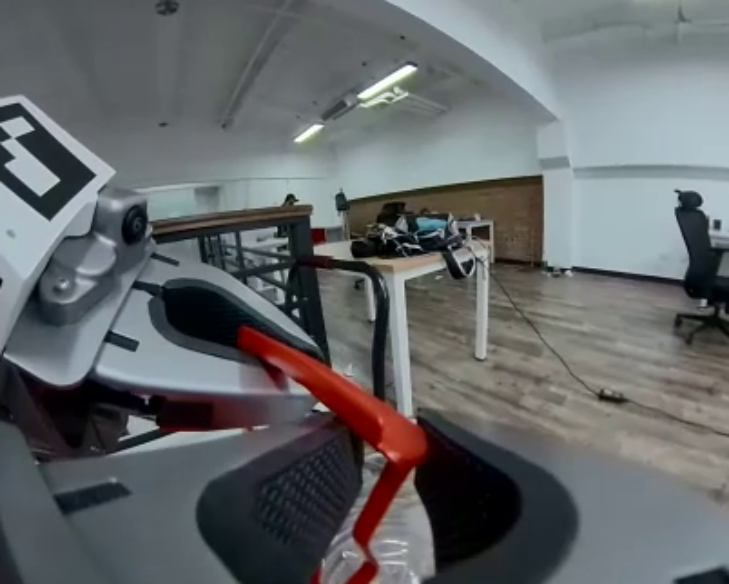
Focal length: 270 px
range to pixel (x=419, y=82): 377 cm
line length pixel (x=419, y=82) to pixel (x=414, y=77): 18 cm
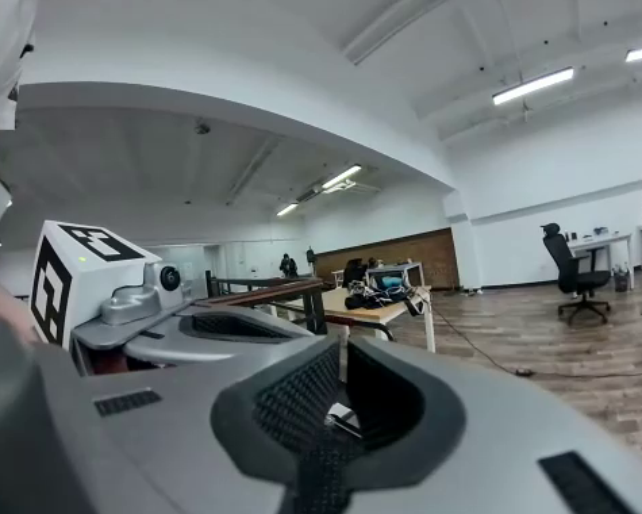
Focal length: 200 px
range to pixel (x=369, y=104): 188 cm
line length pixel (x=416, y=133) to pixel (x=519, y=150): 216 cm
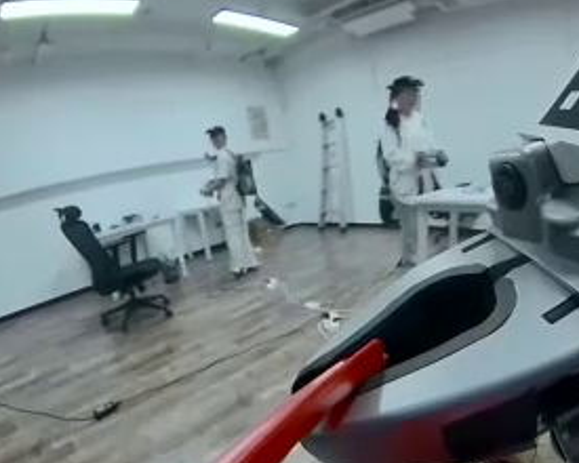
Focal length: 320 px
range to pixel (x=276, y=173): 610 cm
line length pixel (x=68, y=434) to pixel (x=276, y=173): 549 cm
